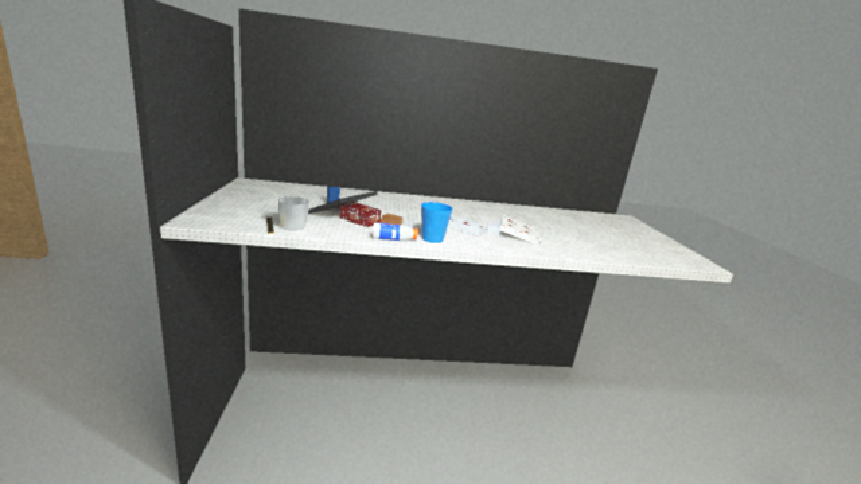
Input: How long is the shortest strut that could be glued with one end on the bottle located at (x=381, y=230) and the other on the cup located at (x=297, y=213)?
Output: About 18 centimeters.
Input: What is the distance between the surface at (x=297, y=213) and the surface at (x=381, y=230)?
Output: About 22 centimeters.
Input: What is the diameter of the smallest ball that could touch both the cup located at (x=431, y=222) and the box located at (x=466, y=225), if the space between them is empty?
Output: About 9 centimeters.
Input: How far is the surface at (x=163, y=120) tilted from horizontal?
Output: About 90°.
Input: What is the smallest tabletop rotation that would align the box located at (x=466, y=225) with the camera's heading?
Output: About 63°.
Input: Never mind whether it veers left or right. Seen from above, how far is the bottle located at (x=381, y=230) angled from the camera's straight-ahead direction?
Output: About 81°.
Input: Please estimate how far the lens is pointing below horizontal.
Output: About 20°.
